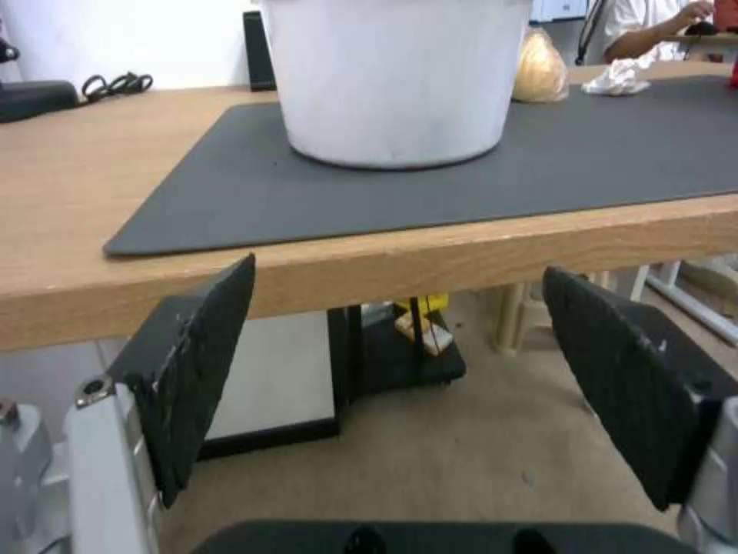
Question: From the surface at [536, 152], how far is the surface at [686, 129]? No need to be exact.
Answer: The estimated distance from the surface at [686, 129] to the surface at [536, 152] is 170 millimeters.

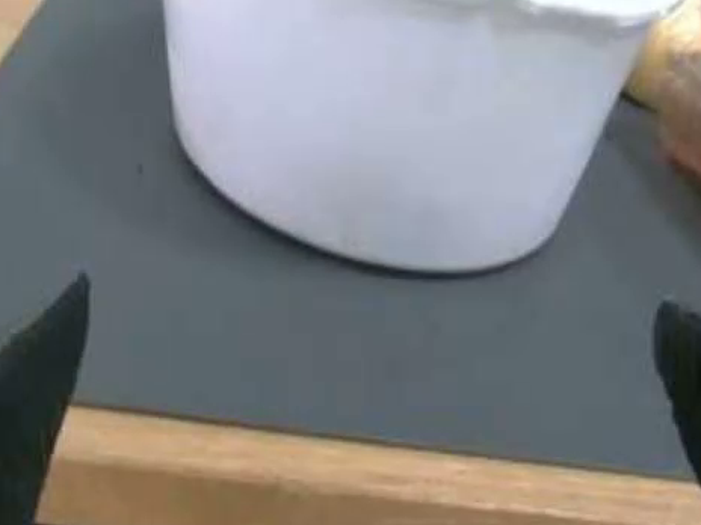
Question: From the surface at [151, 303], how far is the surface at [331, 477]? No need to be exact.
Answer: The estimated distance from the surface at [331, 477] to the surface at [151, 303] is 82 millimeters.

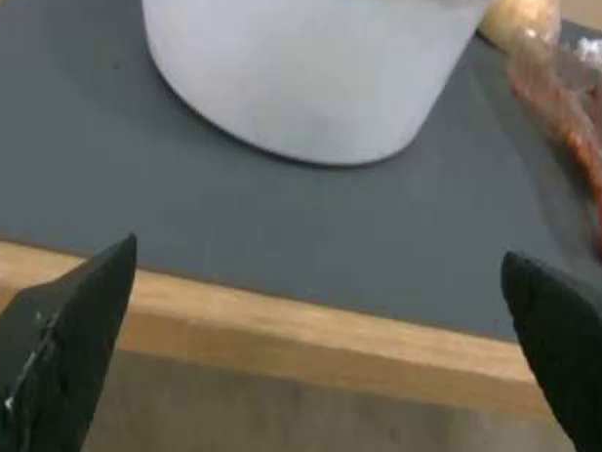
Question: From the surface at [453, 446], how far is the surface at [75, 229]? No need to be exact.
Answer: The estimated distance from the surface at [75, 229] to the surface at [453, 446] is 1090 millimeters.

